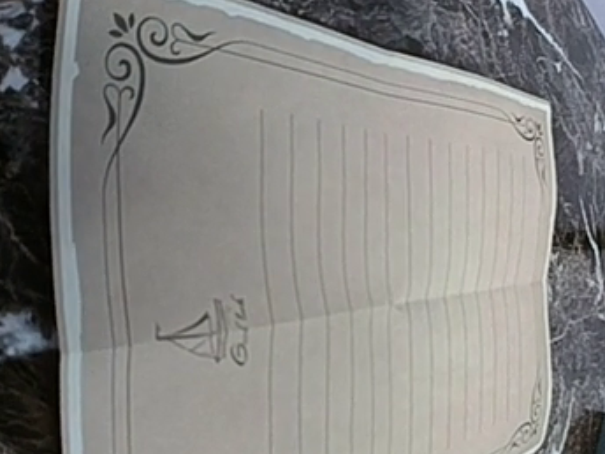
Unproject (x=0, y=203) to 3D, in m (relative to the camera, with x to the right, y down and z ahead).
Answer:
(-0.066, -0.005, 0.121)

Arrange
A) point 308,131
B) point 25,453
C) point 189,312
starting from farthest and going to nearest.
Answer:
point 308,131 → point 189,312 → point 25,453

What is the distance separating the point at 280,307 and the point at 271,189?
0.035 metres

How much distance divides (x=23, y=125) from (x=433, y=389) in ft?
0.599

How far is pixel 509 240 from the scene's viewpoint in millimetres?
280

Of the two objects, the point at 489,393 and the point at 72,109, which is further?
the point at 489,393

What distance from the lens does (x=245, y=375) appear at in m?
0.168

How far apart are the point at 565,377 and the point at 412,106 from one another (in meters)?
0.216

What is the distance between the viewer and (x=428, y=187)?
23.5 centimetres

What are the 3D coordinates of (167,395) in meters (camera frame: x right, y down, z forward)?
(-0.034, 0.043, 0.149)

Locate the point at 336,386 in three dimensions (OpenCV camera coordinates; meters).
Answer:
(0.012, 0.052, 0.195)

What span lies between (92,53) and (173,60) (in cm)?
2.3

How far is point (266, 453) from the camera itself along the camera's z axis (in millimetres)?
172

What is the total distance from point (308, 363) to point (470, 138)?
0.132 m

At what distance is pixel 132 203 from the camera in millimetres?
144

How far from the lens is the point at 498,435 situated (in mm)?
271

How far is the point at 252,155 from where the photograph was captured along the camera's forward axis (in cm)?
17.3

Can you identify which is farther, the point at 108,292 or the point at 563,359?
the point at 563,359

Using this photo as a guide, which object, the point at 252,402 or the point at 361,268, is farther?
the point at 361,268

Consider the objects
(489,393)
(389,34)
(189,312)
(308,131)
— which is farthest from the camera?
(489,393)

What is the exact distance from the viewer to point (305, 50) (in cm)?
18.8

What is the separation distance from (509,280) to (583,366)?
0.142 m

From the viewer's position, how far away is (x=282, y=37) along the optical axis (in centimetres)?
18.1
